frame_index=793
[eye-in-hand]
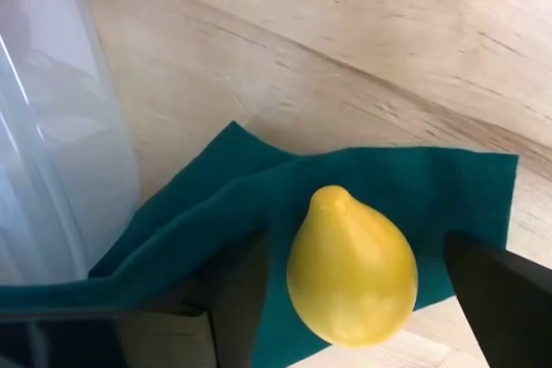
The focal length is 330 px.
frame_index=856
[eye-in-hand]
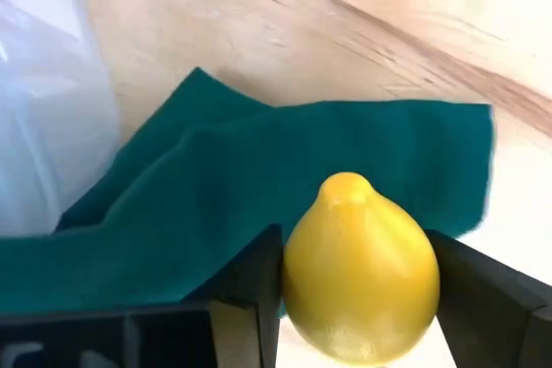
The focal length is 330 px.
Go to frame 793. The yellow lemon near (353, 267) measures 4.6 cm across.
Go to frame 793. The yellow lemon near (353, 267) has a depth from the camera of 10.3 cm.
